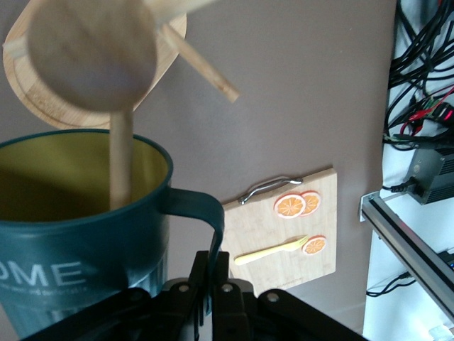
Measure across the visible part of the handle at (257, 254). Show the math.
Physical size ~ 10.1 cm
Opposite edges: (234, 262), (281, 247)
Size in pixels = sqrt((281 - 234)**2 + (262 - 247)**2) = 49 px
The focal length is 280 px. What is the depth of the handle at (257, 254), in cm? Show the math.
Distance from the camera = focal length * physical size / size in pixels = 280 * 10.1 / 49 = 57.7 cm
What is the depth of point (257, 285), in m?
0.637
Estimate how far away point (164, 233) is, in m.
0.125
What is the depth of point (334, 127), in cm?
44.1
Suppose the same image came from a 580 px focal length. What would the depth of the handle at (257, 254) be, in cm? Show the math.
Distance from the camera = focal length * physical size / size in pixels = 580 * 10.1 / 49 = 119.6 cm
